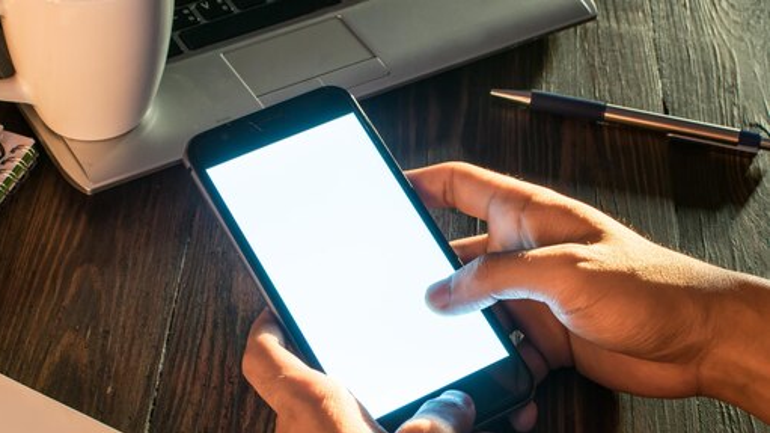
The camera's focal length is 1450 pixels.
larger object (the laptop trackpad vs the smartphone): The smartphone.
the smartphone width across: 8.0 centimeters.
point-to-point distance the smartphone @ [350, 257]–the laptop trackpad @ [306, 59]: 14.1 centimeters.
